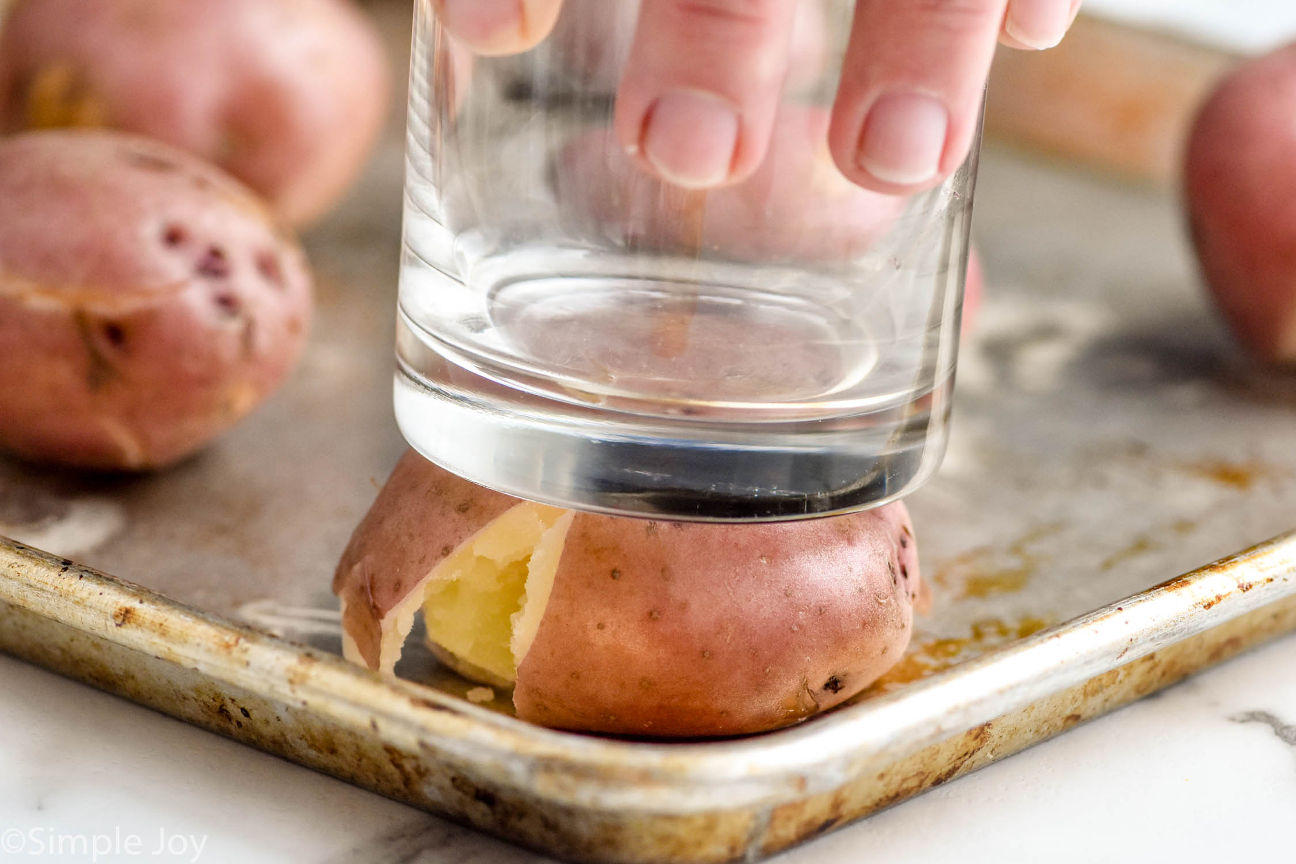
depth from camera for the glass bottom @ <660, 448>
25.2 centimeters.

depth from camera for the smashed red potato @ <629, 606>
26.4 centimeters.

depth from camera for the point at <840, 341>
26.5 centimeters.

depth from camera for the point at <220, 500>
33.1 centimeters.

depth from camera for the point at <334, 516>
32.7 centimeters.

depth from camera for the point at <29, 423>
32.6 centimeters.

